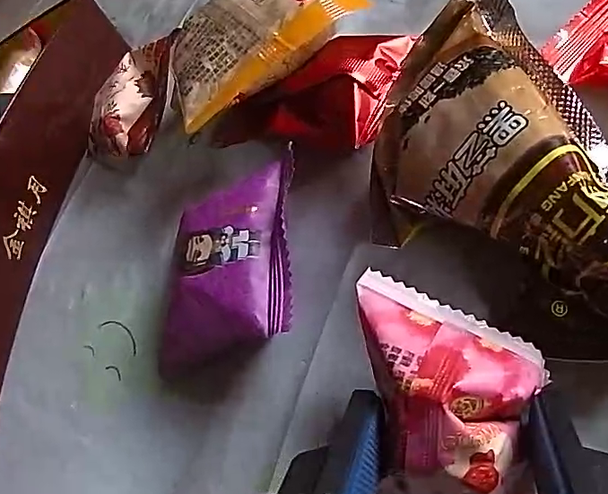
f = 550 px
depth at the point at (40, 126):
0.24 meters
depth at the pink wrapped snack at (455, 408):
0.10 meters
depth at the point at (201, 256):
0.15 meters
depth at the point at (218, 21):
0.19 meters
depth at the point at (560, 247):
0.11 meters
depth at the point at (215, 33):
0.19 meters
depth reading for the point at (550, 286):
0.12 meters
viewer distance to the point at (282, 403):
0.15 meters
